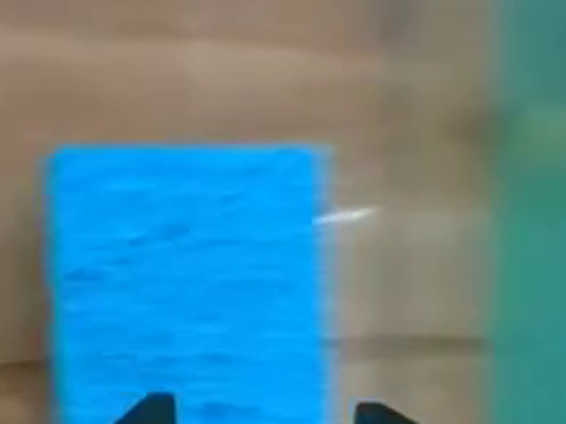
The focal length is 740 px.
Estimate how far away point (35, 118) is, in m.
0.198
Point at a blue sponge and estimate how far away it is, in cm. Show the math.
Position in the image: (184, 239)
Opposite edges: (55, 378), (325, 369)
Apparent size = sqrt((325 - 55)^2 + (378 - 369)^2) = 270 px
Real size: about 5.4 cm
Depth = focal length * real size / apparent size = 740 * 5.4 / 270 = 14.8 cm
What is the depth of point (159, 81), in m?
0.206
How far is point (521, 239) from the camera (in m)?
0.241
